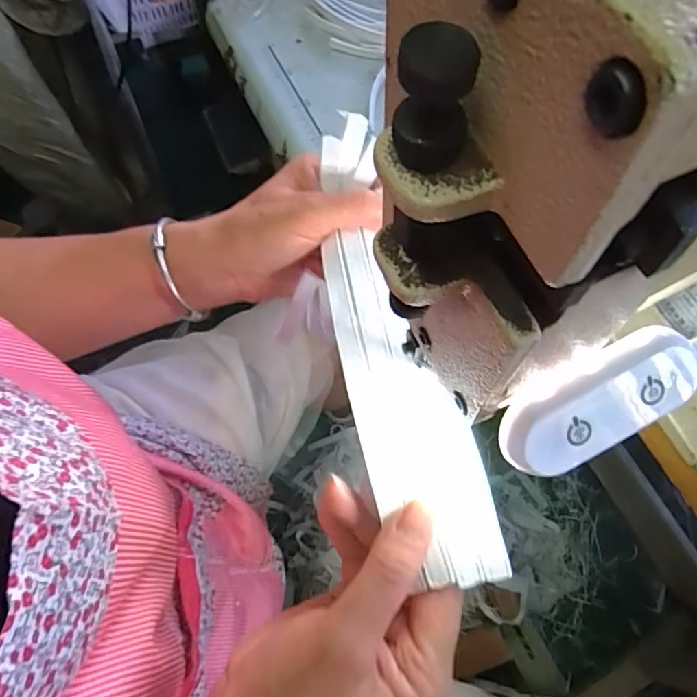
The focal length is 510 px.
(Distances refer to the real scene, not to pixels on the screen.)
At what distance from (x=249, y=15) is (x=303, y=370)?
0.405 meters

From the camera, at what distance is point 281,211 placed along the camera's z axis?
298 millimetres

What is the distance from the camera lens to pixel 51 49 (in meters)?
0.747

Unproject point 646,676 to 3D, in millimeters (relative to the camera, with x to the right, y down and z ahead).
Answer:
(505, 554, 828)

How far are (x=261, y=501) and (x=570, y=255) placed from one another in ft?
1.846

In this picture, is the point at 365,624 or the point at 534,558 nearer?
the point at 365,624

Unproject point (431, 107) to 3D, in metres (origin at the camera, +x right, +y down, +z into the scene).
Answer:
(0.014, -0.039, 0.082)

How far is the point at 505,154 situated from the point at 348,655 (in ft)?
0.618

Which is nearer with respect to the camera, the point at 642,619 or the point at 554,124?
the point at 554,124

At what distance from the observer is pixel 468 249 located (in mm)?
126

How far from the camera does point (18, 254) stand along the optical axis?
0.350 m

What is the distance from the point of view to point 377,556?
0.691 ft

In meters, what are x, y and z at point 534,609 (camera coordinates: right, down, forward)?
(0.347, 0.486, 0.926)

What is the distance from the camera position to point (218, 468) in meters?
0.515

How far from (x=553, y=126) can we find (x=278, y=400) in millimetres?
525

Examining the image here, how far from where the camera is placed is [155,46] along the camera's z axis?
1564mm

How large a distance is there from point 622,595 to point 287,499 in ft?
2.266

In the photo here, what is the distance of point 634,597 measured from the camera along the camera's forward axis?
97.0 cm

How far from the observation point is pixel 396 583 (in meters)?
0.205

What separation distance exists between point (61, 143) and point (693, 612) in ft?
4.162

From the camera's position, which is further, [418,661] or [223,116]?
[223,116]

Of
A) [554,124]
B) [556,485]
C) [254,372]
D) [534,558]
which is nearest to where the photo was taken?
[554,124]

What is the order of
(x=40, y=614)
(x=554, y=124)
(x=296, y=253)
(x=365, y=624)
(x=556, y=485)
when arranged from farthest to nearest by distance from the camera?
(x=556, y=485), (x=296, y=253), (x=365, y=624), (x=40, y=614), (x=554, y=124)
